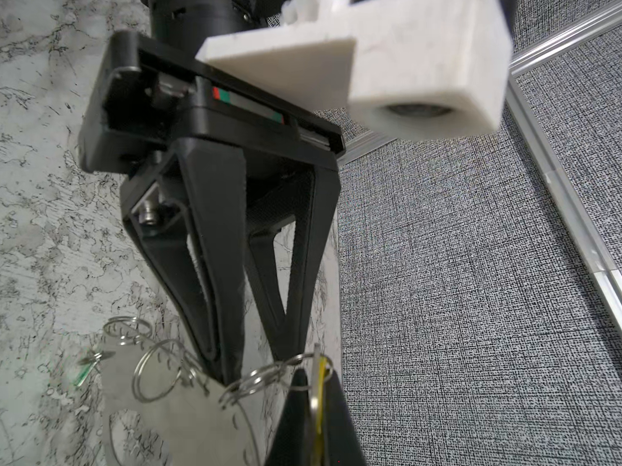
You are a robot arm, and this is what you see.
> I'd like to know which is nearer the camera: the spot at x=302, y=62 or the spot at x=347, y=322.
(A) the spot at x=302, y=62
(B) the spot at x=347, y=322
A
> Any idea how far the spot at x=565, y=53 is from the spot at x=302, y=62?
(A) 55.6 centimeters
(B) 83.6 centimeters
B
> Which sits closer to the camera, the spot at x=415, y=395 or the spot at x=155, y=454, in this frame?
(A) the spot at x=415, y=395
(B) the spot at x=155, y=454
B
